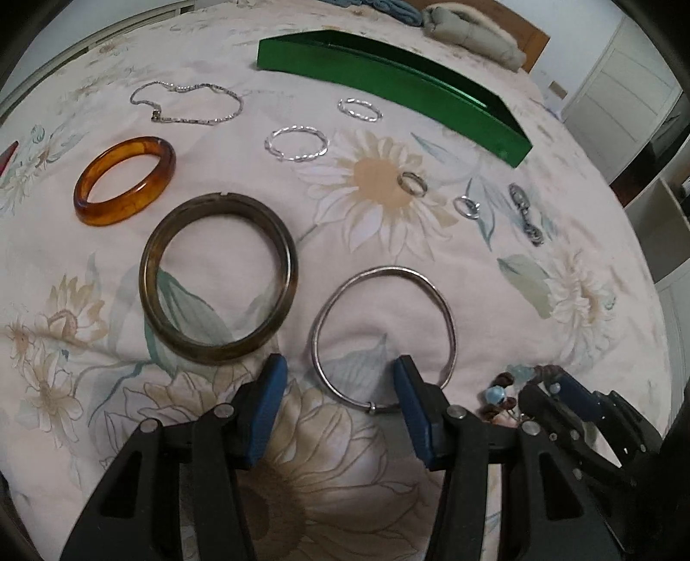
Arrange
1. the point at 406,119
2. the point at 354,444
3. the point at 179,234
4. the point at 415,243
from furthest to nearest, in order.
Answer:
the point at 406,119, the point at 415,243, the point at 179,234, the point at 354,444

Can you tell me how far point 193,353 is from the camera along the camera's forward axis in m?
0.089

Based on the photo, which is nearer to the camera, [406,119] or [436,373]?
[436,373]

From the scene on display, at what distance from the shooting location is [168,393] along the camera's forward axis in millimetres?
80

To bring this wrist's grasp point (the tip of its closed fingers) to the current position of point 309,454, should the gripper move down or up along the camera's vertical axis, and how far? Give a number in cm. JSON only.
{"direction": "down", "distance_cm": 2.4}

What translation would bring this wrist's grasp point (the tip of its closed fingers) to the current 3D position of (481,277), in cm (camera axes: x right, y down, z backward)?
(7.9, -4.2, -0.3)

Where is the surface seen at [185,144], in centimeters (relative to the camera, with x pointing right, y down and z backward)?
(-10.2, -9.5, -13.2)

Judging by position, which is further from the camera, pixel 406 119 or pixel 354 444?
pixel 406 119

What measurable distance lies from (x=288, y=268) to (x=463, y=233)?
10.6cm

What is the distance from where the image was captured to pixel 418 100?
195 millimetres

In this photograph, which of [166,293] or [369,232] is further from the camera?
[369,232]

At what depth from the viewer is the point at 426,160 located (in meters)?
0.169

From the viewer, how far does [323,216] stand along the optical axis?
0.409 feet

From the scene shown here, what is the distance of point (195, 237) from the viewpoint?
10.8 centimetres

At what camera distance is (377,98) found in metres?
0.203

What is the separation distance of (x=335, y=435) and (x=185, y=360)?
0.063m

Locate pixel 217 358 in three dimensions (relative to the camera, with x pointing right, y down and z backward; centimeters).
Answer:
(-4.7, 2.6, -9.0)

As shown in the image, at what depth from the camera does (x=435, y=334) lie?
112 mm

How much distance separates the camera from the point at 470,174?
7.03 inches

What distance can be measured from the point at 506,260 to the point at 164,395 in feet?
0.643

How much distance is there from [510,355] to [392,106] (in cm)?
22.7

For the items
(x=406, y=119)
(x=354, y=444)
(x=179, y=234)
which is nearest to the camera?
(x=354, y=444)

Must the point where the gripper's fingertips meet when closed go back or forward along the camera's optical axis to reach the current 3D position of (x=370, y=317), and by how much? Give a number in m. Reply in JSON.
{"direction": "back", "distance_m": 0.022}

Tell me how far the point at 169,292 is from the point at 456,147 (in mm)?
237

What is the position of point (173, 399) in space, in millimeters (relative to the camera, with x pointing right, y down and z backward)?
(-64, 41, -79)

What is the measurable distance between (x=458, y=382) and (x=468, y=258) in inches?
2.77

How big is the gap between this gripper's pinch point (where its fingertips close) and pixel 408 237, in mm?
71
